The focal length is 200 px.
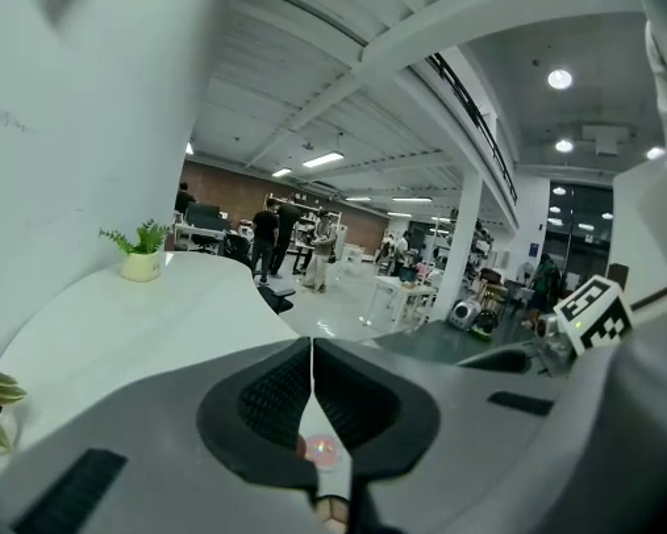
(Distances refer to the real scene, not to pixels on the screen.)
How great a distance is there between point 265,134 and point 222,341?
4.073m

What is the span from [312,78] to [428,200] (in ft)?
12.562

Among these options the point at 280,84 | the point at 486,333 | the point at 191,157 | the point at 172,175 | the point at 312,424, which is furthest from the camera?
the point at 191,157

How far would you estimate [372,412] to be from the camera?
74mm

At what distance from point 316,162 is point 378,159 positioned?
1.310 m

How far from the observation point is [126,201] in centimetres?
49.6

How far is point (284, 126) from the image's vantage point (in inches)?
106.21

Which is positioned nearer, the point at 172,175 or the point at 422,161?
the point at 172,175

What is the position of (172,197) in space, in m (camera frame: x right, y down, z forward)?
(-1.410, -0.583, 1.355)

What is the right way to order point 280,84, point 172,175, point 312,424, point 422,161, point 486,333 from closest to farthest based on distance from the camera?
point 312,424 < point 172,175 < point 280,84 < point 486,333 < point 422,161

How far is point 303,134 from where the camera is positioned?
9.928 ft

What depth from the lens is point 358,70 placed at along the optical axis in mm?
1187

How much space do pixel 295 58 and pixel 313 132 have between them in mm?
1585

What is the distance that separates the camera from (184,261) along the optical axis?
26.35 inches

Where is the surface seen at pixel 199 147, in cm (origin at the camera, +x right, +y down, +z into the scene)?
(-346.6, -306.1, 391.1)

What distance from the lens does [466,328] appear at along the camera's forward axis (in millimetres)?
2731

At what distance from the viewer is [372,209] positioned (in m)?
5.057

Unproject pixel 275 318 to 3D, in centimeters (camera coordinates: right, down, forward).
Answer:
(-14.6, 13.6, 49.7)

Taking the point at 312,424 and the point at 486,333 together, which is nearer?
the point at 312,424

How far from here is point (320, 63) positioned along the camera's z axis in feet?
4.525

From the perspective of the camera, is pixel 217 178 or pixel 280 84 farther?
pixel 217 178

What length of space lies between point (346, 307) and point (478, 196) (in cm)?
282.5

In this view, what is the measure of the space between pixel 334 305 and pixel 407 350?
1643 mm
